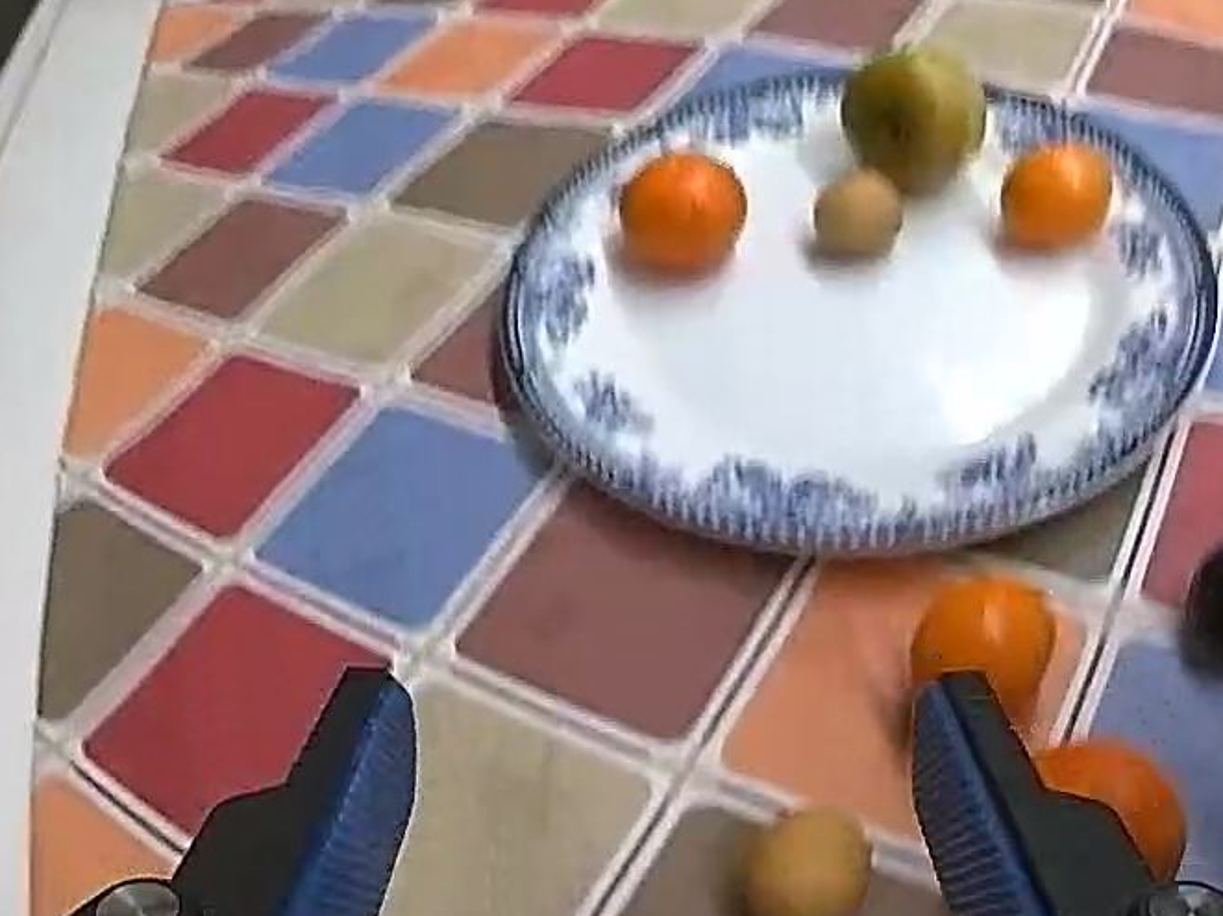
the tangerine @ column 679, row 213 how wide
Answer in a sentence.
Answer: My estimate is 40 millimetres.
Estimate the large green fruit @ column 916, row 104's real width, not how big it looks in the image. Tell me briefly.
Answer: Somewhere near 46 millimetres.
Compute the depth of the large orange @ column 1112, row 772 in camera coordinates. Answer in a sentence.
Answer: The large orange @ column 1112, row 772 sits about 196 millimetres away.
